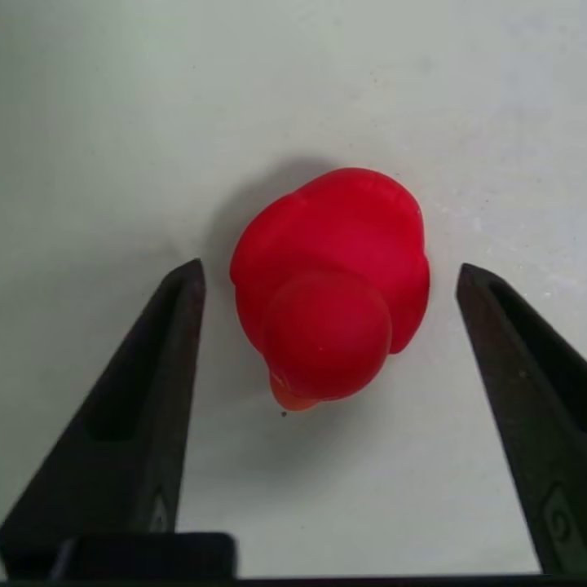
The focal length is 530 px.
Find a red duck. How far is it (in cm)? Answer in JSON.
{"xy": [333, 286], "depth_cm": 10.2}
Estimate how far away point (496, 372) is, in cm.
11.1
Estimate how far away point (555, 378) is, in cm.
9.5
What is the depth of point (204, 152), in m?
0.131
